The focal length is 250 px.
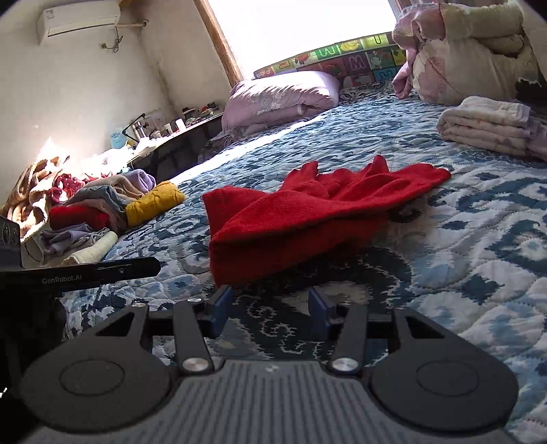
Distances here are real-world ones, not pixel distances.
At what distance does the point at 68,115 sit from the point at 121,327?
2.112 meters

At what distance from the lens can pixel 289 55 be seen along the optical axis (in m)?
1.620

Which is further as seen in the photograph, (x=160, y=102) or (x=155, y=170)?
(x=160, y=102)

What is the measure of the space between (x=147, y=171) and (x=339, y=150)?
4.611 ft

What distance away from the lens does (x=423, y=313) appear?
15.9cm

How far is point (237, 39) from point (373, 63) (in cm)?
112.3

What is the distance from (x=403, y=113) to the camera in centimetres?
68.8

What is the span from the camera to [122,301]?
33.8cm

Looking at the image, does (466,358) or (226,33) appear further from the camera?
(226,33)

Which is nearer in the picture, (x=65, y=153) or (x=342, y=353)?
(x=342, y=353)

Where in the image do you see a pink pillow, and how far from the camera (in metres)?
[283, 95], 1.225 metres

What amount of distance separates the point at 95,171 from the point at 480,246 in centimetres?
175.1

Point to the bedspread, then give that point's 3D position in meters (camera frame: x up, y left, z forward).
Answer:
[478, 239], at (-0.008, -0.200, 0.183)

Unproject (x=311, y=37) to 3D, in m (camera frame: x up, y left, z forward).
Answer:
(1.445, -0.313, 1.470)

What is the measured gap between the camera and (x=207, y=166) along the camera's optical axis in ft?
3.488

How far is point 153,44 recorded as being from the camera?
6.114 ft

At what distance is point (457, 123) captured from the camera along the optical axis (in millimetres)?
367

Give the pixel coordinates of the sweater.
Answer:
(308, 211)

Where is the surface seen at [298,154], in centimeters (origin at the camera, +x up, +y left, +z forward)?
(19.6, -7.3, 62.5)

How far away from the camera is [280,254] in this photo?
0.219 metres
